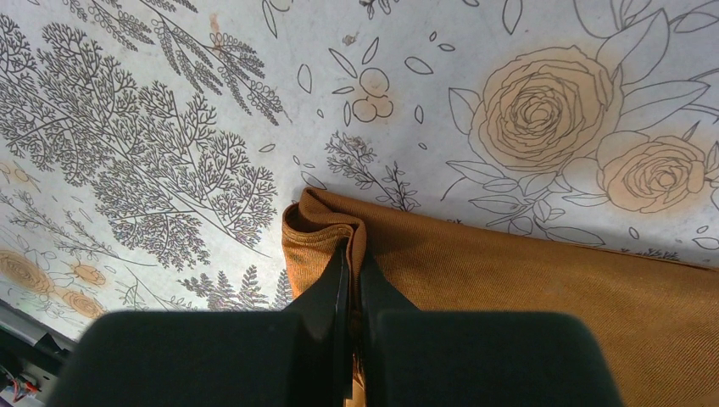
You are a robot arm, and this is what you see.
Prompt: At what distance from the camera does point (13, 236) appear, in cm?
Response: Around 20.8 cm.

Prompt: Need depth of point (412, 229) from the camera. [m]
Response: Approximately 0.138 m.

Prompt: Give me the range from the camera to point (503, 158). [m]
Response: It's 0.119 m away.

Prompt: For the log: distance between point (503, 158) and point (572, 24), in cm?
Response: roughly 4.1 cm

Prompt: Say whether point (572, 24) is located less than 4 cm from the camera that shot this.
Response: no

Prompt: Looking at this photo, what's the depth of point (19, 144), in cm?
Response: Maybe 16.4 cm.

